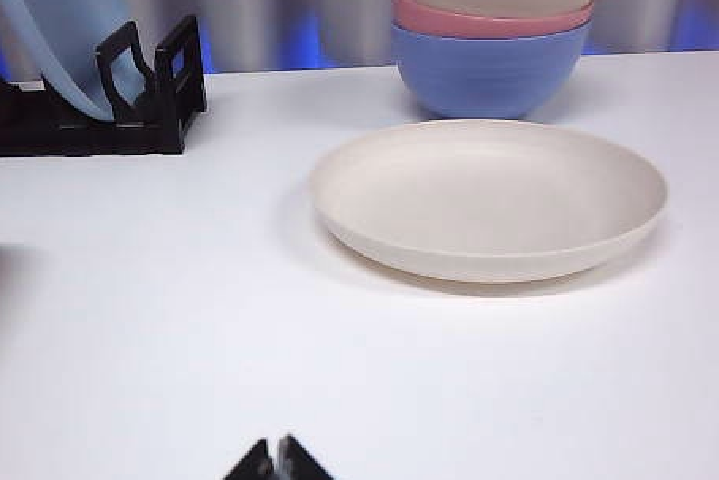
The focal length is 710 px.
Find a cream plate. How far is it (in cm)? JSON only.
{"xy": [463, 201], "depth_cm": 45.2}
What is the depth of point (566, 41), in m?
0.51
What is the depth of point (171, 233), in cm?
45.3
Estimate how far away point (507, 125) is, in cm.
49.6
